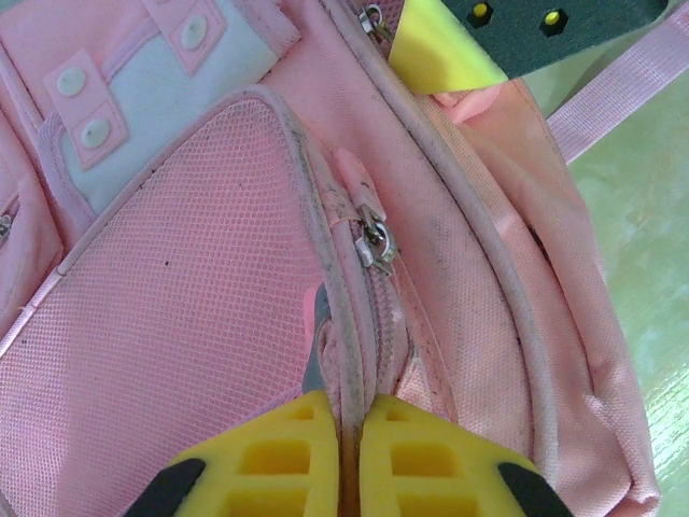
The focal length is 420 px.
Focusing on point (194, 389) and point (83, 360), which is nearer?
point (194, 389)

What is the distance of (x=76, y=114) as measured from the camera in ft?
0.608

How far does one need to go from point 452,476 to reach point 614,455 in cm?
10.7

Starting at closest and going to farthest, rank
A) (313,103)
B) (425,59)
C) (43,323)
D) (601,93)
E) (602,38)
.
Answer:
(602,38) → (425,59) → (313,103) → (43,323) → (601,93)

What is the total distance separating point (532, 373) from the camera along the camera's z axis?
4.52 inches

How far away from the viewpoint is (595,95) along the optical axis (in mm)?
218

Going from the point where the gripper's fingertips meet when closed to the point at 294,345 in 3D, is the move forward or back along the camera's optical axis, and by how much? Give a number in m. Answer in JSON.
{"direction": "forward", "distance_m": 0.027}

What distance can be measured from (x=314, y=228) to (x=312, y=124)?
0.060 metres

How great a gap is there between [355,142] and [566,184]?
0.081 metres

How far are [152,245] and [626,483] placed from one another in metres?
0.178

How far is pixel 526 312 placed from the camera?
0.114 metres

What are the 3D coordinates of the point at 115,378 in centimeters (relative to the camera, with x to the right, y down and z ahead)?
(-8.5, 4.5, 15.6)

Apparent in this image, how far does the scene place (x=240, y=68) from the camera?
0.158 m

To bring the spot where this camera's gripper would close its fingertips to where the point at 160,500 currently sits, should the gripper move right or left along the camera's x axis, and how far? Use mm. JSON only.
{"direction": "left", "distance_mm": 25}

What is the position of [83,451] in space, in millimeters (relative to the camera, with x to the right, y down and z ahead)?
(-103, 76, 165)

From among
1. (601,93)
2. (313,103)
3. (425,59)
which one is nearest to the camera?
(425,59)

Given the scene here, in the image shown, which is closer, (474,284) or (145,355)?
(474,284)

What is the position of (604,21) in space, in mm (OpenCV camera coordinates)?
(60, -55, 97)

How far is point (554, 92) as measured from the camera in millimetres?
223

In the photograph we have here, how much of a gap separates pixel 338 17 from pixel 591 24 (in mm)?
76

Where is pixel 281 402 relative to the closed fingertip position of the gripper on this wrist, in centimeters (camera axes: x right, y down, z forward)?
(-1.9, 1.2, 2.6)

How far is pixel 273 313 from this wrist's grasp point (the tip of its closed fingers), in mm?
40

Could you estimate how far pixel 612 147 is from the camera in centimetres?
21.7

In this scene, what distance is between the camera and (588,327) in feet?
0.458

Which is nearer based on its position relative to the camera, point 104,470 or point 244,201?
point 244,201

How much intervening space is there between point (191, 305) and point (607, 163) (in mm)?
212

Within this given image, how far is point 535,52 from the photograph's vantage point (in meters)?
0.105
